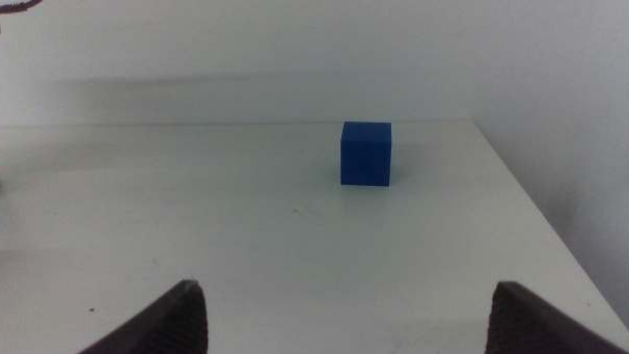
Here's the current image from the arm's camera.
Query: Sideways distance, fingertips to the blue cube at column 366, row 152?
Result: 3.5 cm right
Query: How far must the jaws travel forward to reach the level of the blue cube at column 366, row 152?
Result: 35.1 cm
